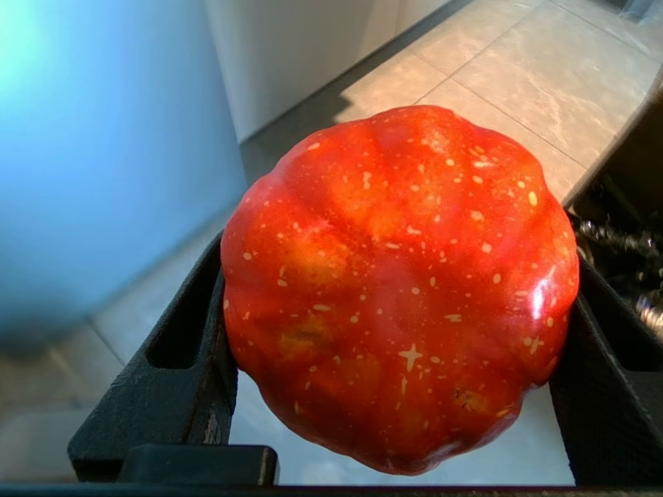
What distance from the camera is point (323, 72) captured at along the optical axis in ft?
3.646

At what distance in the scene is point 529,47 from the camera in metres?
1.336

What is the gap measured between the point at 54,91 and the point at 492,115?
3.414 feet

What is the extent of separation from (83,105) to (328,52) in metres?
0.612

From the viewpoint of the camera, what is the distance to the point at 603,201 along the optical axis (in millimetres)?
1036

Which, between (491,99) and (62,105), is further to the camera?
(491,99)

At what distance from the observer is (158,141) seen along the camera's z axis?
0.782 meters

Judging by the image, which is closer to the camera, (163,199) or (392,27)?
(163,199)

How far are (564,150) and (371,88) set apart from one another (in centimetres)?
56.1

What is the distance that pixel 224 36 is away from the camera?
0.817 m

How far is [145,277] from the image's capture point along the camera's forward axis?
1.015 metres

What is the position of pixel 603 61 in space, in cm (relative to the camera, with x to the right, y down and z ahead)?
(83.7, -57.5, 132.1)

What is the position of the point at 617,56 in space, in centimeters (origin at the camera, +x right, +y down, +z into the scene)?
(88.8, -59.6, 133.1)

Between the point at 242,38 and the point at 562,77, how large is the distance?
3.175ft

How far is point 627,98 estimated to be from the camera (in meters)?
1.267

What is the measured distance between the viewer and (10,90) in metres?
0.562

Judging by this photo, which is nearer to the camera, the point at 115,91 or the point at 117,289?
the point at 115,91
